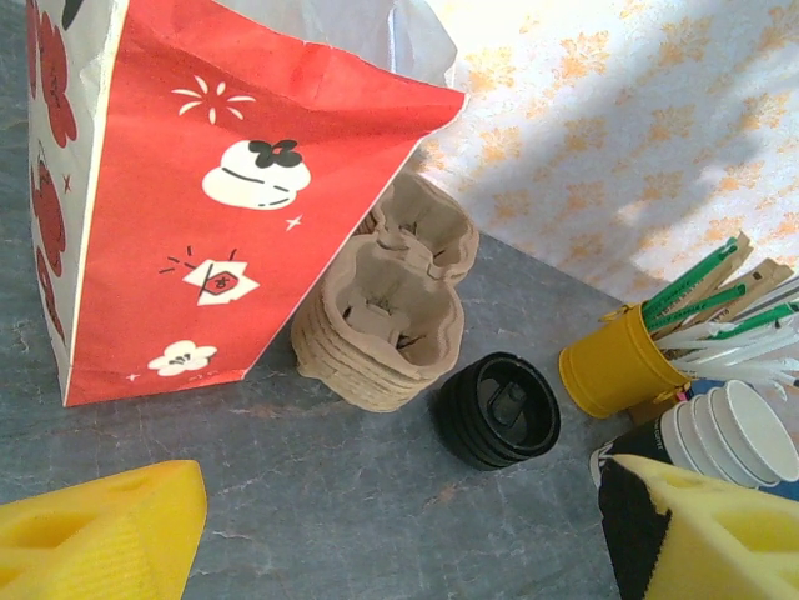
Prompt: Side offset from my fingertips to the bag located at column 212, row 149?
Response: 6.3cm left.

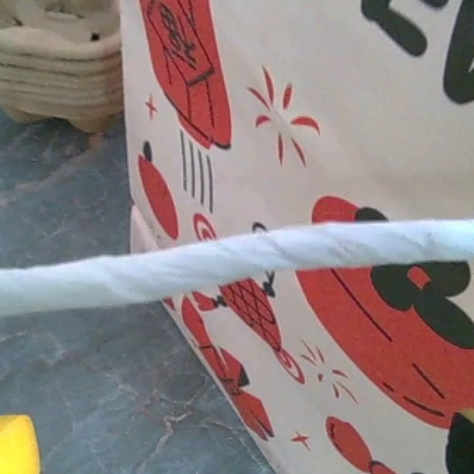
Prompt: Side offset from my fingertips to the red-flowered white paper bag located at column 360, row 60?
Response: 2.0cm right.

